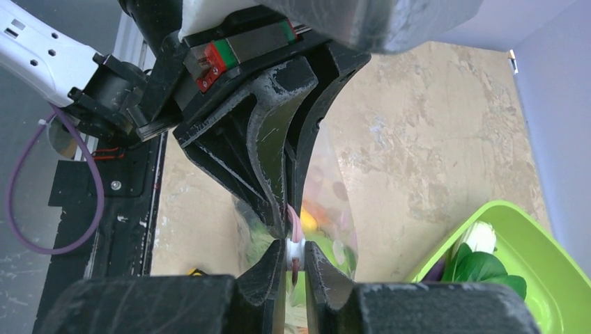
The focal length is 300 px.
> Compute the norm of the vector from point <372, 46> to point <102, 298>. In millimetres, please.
57 millimetres.
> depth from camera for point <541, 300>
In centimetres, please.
51.6 centimetres.
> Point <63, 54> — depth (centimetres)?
30.3 centimetres.
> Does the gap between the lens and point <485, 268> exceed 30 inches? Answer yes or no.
No.
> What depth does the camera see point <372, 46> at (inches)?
2.2 inches.
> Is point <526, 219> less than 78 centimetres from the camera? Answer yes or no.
Yes.
